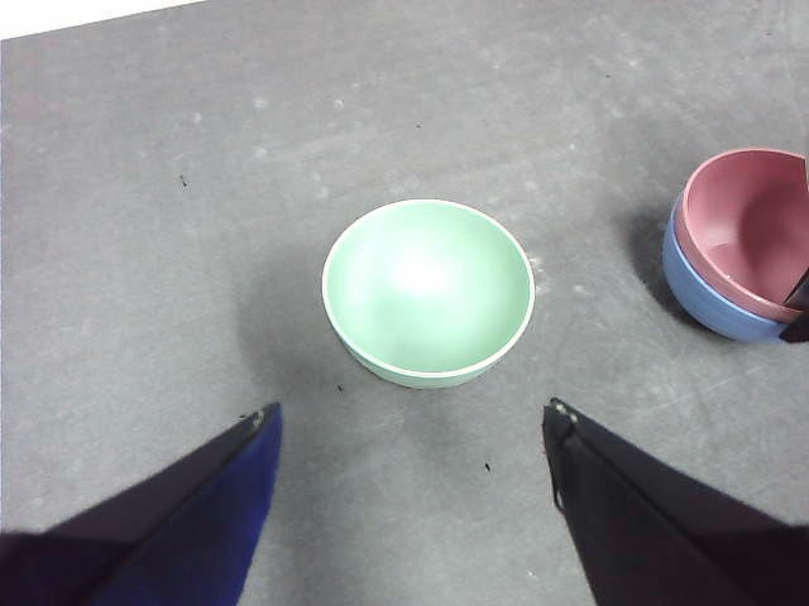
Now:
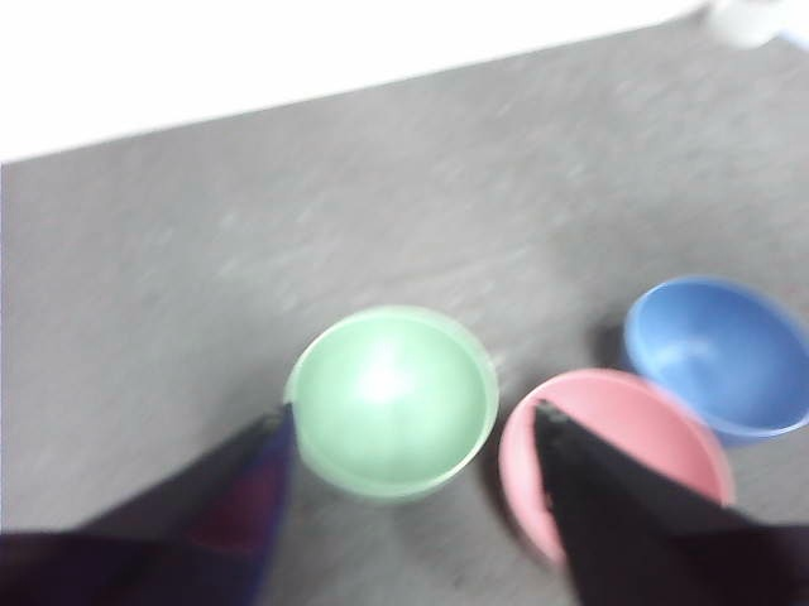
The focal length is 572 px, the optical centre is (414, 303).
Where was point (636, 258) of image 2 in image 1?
[692, 158]
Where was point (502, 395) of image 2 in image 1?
[541, 294]
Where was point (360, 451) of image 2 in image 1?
[396, 338]
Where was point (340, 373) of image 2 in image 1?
[378, 259]
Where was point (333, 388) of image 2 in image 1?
[370, 274]
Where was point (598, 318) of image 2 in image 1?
[647, 219]
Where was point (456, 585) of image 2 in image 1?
[489, 467]
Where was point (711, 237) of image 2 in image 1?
[774, 140]
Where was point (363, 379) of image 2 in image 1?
[401, 268]
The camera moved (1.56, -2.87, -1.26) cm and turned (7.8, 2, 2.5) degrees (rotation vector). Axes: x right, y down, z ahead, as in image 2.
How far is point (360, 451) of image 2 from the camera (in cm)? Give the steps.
Same point in image 1: (396, 338)
Lens distortion: small
Without the rotation = (396, 338) rotated by (-7.8, -2, -2.5) degrees = (379, 419)
Parallax in y = 419 - 451 = -32 px
Pixels from centre = 419 - 303 = 116 px
Depth = (focal length * move down - pixels from centre * move ahead) / parallax = (572 * (-2.87) - 116 * (-1.26)) / (-32) = (-1641.64 - (-146.16)) / (-32) = -1495.48 / (-32) = 46.7 cm
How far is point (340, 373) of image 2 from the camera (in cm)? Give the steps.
Same point in image 1: (378, 259)
Lens distortion: small
Without the rotation = (378, 259) rotated by (-7.8, -2, -2.5) degrees = (358, 339)
Parallax in y = 339 - 373 = -34 px
Pixels from centre = 339 - 303 = 36 px
Depth = (focal length * move down - pixels from centre * move ahead) / parallax = (572 * (-2.87) - 36 * (-1.26)) / (-34) = (-1641.64 - (-45.36)) / (-34) = -1596.28 / (-34) = 46.9 cm
